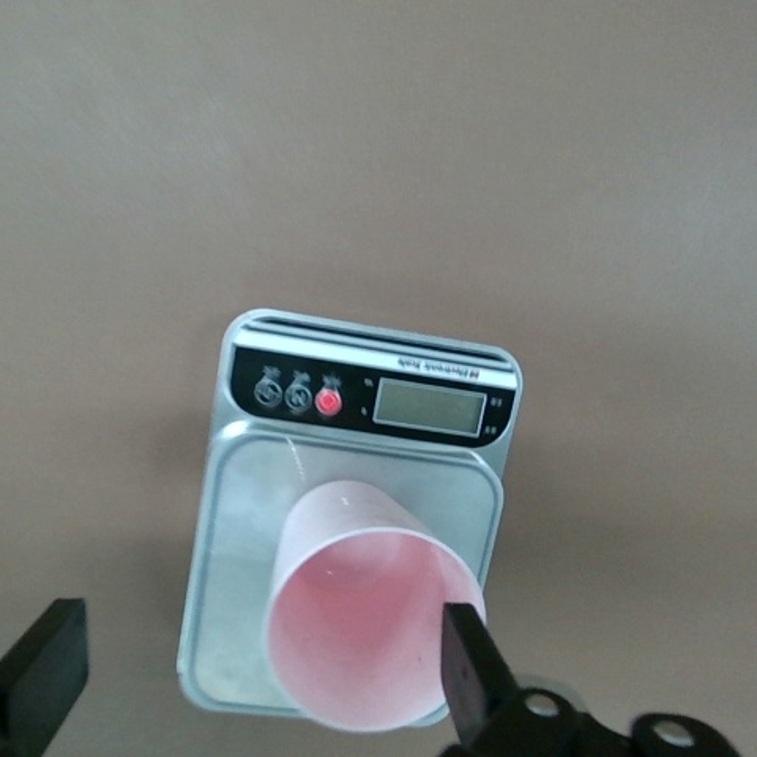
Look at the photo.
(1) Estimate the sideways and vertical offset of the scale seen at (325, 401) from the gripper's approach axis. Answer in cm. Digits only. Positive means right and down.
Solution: 2.0, -4.3
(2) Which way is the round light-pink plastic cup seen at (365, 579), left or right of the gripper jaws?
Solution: right
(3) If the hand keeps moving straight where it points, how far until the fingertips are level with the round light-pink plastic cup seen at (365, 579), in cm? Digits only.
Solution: 12.6
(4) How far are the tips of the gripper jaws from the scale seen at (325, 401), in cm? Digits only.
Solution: 14.1
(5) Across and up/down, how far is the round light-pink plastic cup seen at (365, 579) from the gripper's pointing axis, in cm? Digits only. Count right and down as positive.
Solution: 3.9, 4.2
